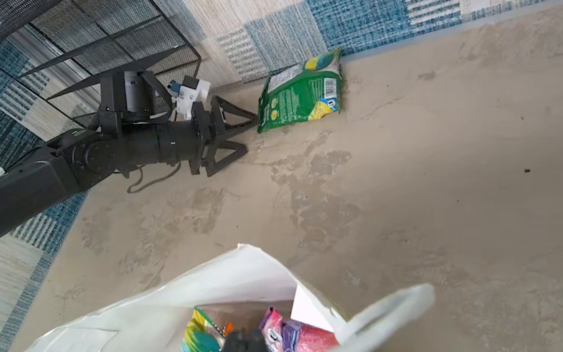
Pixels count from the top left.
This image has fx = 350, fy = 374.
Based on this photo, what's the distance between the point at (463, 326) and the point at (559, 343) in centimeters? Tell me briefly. Approximately 6.7 centimetres.
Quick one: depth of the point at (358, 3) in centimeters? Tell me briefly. It's roughly 57.1 centimetres from the lens.
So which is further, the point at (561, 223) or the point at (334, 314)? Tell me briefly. The farther one is the point at (561, 223).
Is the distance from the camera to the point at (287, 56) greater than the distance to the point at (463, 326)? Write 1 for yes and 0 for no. 1
